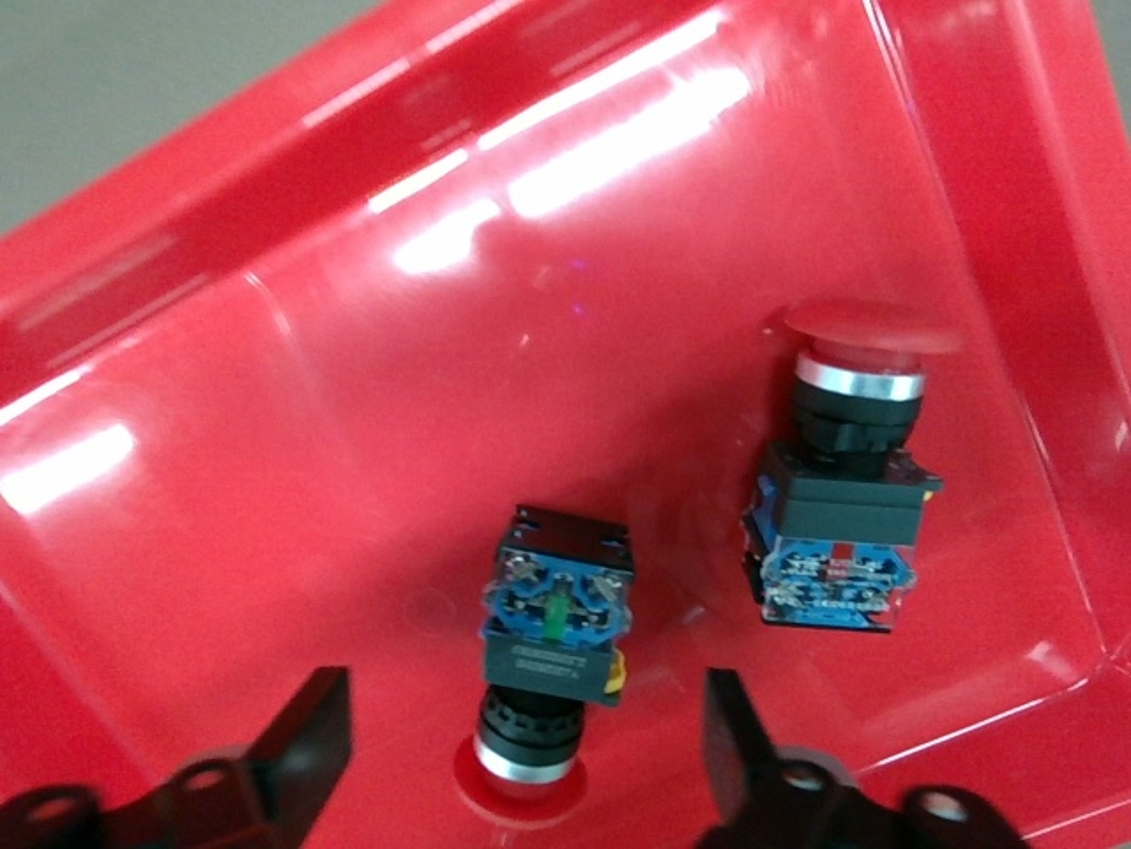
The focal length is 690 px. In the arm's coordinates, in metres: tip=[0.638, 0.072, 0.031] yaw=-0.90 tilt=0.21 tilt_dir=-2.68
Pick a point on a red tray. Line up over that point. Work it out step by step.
Red tray: at (478, 264)
Spot straight below the gripper: (530, 673)
Gap right in the image ~ -0.014 m
Gap up in the image ~ 0.098 m
Image right, in the arm's axes = (cos(yaw), sin(yaw)) = (cos(-0.90), sin(-0.90)) = (0.622, -0.783)
Image up, in the arm's axes = (-sin(yaw), cos(yaw)) = (0.783, 0.622)
Move = gap right * image right + gap up * image up = -0.014 * (0.622, -0.783) + 0.098 * (0.783, 0.622) = (0.068, 0.072) m
New position = tip + move = (0.638, 0.072) + (0.068, 0.072) = (0.706, 0.144) m
Length of the move = sqrt(0.068**2 + 0.072**2) = 0.099 m
Lined up to begin with (within 0.02 m)? 0.099 >= 0.02, so no
